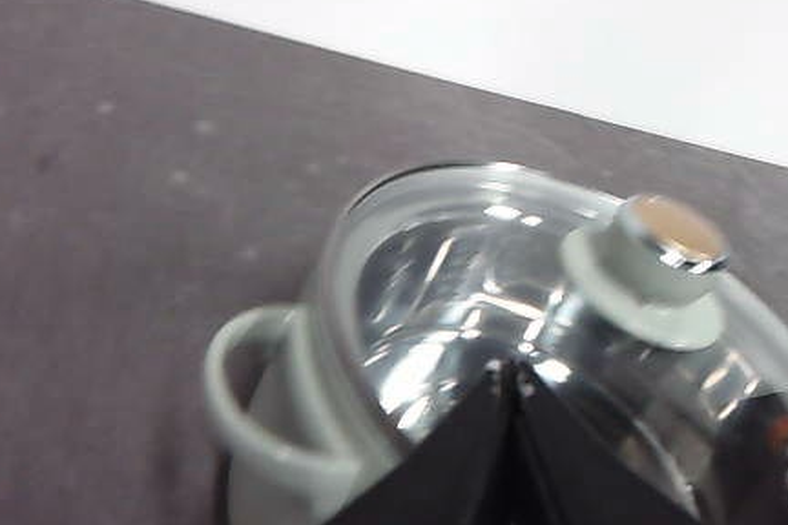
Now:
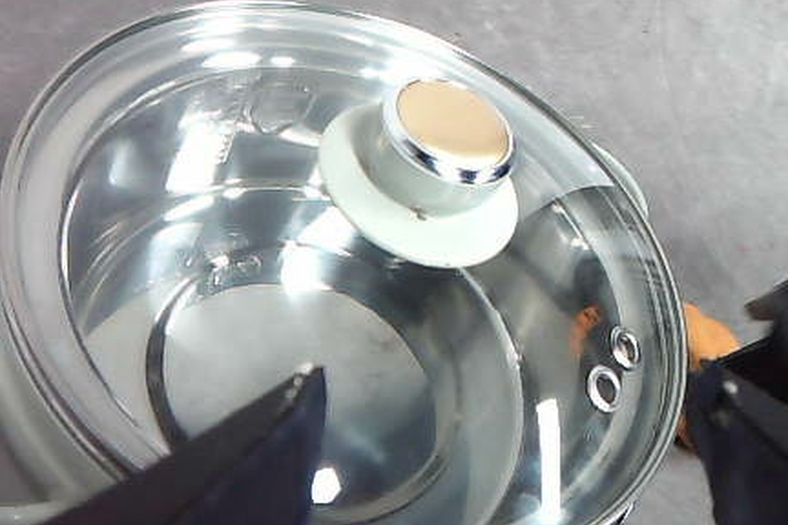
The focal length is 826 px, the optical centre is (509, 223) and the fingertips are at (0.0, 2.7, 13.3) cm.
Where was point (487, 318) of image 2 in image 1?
[660, 462]
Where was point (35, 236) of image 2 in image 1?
[345, 277]
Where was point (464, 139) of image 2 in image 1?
[686, 240]
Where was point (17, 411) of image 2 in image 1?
[311, 388]
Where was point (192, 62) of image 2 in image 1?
[468, 205]
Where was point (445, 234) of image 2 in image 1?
[664, 321]
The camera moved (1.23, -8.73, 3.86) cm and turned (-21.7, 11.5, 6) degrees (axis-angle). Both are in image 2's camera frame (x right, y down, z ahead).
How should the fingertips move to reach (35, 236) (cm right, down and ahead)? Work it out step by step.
Match in image 1: (345, 277)
Lens distortion: small
Corrected for the turn = (345, 277) rotated by (21.7, -11.5, -6) degrees = (139, -23)
Parallax in y = -23 - 236 = -259 px
Pixels from centre = -23 - 223 = -246 px
Depth = (focal length · move down - pixels from centre · move ahead) / parallax = (826 · (-8.73) - (-246) · 3.86) / (-259) = (-7210.98 - (-949.56)) / (-259) = -6261.42 / (-259) = 24.2 cm
Right of the camera = (x - centre x) · depth / focal length = (35 - 509) · 24.2 / 826 = -13.9 cm
Down from the camera = (y - centre y) · depth / focal length = (236 - 223) · 24.2 / 826 = 0.4 cm
From the fingertips = (right, down, depth) - fingertips = (-13.9, 0.4, 24.2) - (0.0, 2.7, 13.3) = (-13.9, -2.3, 10.9) cm
Between the fingers? no
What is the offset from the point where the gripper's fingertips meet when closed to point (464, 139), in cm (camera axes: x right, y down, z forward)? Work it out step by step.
Match in image 1: (686, 240)
Lens distortion: small
Corrected for the turn = (686, 240) rotated by (21.7, -11.5, -6) degrees = (506, -94)
Parallax in y = -94 - 139 = -233 px
Pixels from centre = -94 - 223 = -317 px
Depth = (focal length · move down - pixels from centre · move ahead) / parallax = (826 · (-8.73) - (-317) · 3.86) / (-233) = (-7210.98 - (-1223.62)) / (-233) = -5987.36 / (-233) = 25.7 cm
Right of the camera = (x - centre x) · depth / focal length = (464 - 509) · 25.7 / 826 = -1.4 cm
Down from the camera = (y - centre y) · depth / focal length = (139 - 223) · 25.7 / 826 = -2.6 cm
From the fingertips = (right, down, depth) - fingertips = (-1.4, -2.6, 25.7) - (0.0, 2.7, 13.3) = (-1.4, -5.3, 12.4) cm
Between the fingers? no
